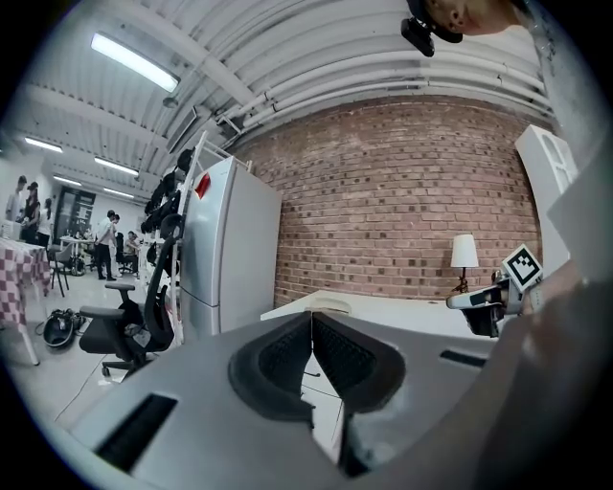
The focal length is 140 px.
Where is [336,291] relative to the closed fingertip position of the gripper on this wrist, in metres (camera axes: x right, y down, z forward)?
(0.196, 0.284, 0.849)

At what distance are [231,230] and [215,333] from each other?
57.9cm

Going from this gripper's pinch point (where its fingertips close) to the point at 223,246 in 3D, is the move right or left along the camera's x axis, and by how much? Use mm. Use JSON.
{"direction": "left", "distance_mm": 453}

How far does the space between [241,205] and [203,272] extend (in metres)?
0.442

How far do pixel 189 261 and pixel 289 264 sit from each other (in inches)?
28.41

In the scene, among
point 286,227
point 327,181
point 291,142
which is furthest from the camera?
point 291,142

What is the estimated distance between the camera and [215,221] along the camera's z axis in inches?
26.60

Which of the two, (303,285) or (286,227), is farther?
(286,227)

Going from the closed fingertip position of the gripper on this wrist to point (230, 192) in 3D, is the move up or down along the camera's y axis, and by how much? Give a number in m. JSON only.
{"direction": "up", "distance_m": 0.335}

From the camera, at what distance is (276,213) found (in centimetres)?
111.2

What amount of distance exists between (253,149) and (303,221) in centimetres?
128.1

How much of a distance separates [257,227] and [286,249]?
1.096 ft

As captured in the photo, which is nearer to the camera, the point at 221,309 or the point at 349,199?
the point at 221,309

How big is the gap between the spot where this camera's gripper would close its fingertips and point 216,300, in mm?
767

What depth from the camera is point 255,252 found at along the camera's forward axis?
3.010 feet

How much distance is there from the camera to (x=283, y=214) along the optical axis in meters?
1.230

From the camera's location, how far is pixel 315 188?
1129 mm

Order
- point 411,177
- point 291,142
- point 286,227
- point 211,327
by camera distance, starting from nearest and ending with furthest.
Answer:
point 211,327
point 411,177
point 286,227
point 291,142

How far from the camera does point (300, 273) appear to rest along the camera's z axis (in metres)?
1.095

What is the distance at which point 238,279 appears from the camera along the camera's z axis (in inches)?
31.25

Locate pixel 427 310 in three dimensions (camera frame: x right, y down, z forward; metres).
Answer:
(0.592, 0.334, 0.550)

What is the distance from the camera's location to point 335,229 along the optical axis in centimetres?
101.8

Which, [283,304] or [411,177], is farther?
[283,304]

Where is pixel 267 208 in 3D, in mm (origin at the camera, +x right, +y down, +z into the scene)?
(-288, -254, 1020)

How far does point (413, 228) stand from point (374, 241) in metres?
0.270

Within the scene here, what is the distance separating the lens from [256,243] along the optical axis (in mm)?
926

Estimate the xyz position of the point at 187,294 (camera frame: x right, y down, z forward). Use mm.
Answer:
(-790, 340, 762)
